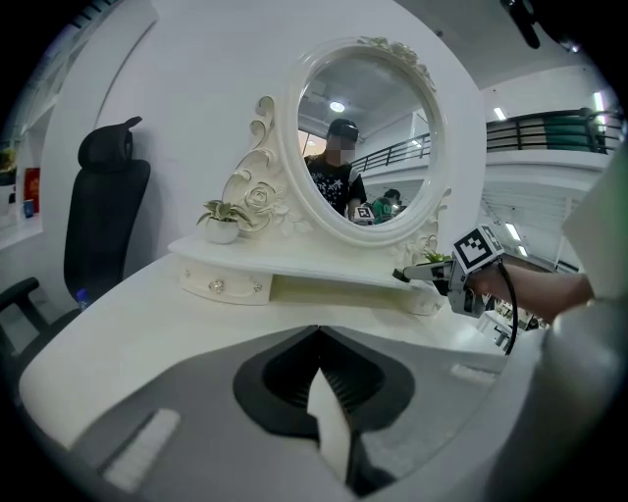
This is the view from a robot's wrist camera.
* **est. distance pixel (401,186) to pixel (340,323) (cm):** 441.0
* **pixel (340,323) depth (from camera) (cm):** 27.4
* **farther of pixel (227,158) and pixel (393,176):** pixel (393,176)
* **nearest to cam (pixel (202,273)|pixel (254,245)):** pixel (202,273)
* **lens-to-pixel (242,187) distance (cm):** 28.5
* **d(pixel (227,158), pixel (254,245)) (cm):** 24.8
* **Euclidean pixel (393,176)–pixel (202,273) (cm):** 486.4
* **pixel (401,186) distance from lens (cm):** 350.4
